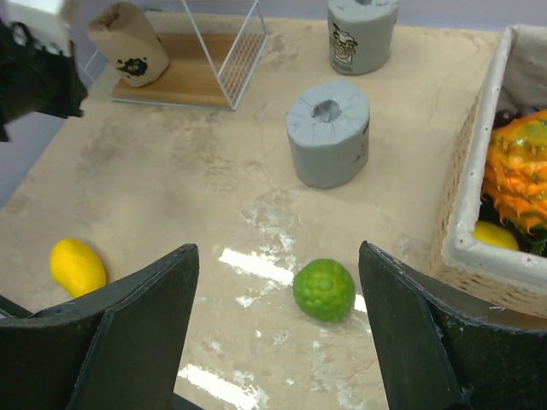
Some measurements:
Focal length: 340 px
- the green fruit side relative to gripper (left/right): right
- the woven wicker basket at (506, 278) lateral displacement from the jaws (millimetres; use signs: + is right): +180
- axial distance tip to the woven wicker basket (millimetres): 46
